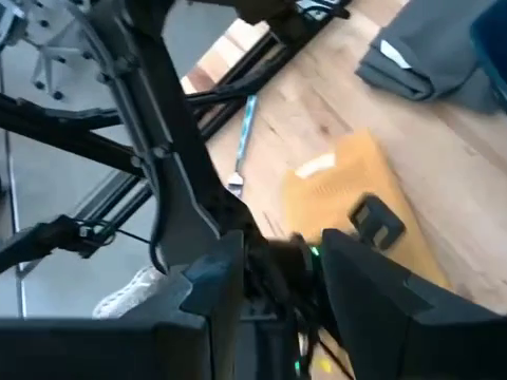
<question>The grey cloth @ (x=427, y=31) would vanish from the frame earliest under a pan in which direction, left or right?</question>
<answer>Left</answer>
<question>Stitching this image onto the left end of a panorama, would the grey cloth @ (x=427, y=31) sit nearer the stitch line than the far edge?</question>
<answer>Yes</answer>
